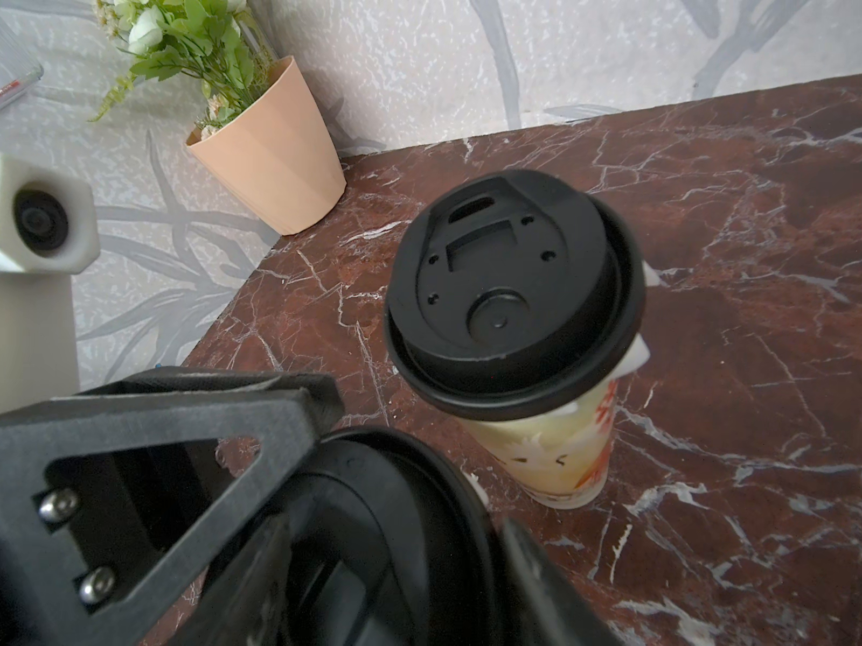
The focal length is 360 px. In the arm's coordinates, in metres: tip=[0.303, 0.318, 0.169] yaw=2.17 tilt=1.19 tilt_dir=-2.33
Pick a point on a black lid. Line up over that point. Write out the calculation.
Black lid: at (515, 299)
Spot straight below the gripper: (392, 532)
Error right in the picture ≈ 0.044 m
Error up in the picture ≈ 0.056 m
Picture right, in the arm's axes = (cos(yaw), sin(yaw)) = (cos(2.17), sin(2.17)) = (-0.564, 0.826)
Picture up, in the arm's axes = (-sin(yaw), cos(yaw)) = (-0.826, -0.564)
Move = error right * picture right + error up * picture up = 0.044 * (-0.564, 0.826) + 0.056 * (-0.826, -0.564) = (-0.071, 0.005) m
Goal = tip + move = (0.303, 0.318) + (-0.071, 0.005) = (0.232, 0.323) m
Distance to move = sqrt((-0.071)^2 + 0.005^2) = 0.071 m
Lined up to begin with (within 0.02 m)? 0.071 >= 0.02, so no
